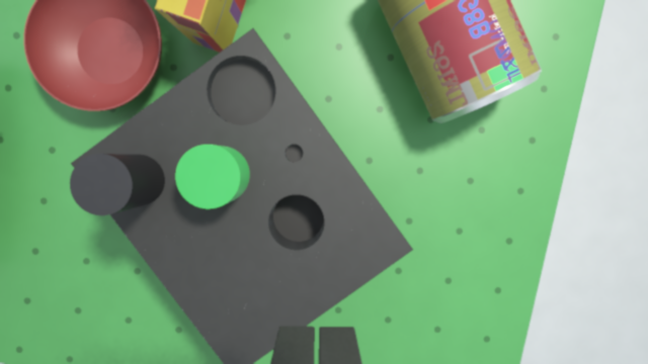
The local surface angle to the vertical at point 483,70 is 76 degrees.
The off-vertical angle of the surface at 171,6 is 89 degrees.
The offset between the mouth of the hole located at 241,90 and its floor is 1.0 centimetres.
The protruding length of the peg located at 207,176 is 3.1 centimetres.
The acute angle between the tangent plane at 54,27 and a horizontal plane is 43 degrees.
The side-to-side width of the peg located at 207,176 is 3.5 centimetres.
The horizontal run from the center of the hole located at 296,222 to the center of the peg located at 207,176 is 5.5 centimetres.
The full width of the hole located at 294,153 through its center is 1.1 centimetres.
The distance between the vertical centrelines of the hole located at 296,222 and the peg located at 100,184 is 9.9 centimetres.
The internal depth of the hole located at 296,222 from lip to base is 2.7 centimetres.
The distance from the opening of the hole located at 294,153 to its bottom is 0.6 centimetres.
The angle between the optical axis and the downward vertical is 3 degrees.
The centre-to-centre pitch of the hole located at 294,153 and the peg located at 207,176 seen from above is 4.6 centimetres.
